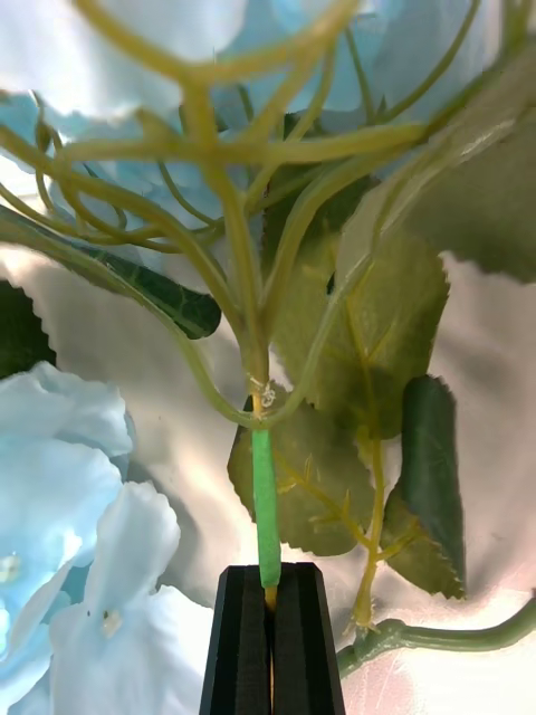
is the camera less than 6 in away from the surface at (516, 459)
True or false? true
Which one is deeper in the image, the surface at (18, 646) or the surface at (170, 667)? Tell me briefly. The surface at (170, 667) is the more distant one.
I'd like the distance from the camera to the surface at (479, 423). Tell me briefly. Roughly 4.0 in from the viewpoint.
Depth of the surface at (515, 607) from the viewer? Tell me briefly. Estimated at 4.0 in.
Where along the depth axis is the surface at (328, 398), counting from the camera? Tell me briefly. It's about 4.0 in away.
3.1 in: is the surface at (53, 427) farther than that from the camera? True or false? true
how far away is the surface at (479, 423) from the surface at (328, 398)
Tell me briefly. approx 1.4 in
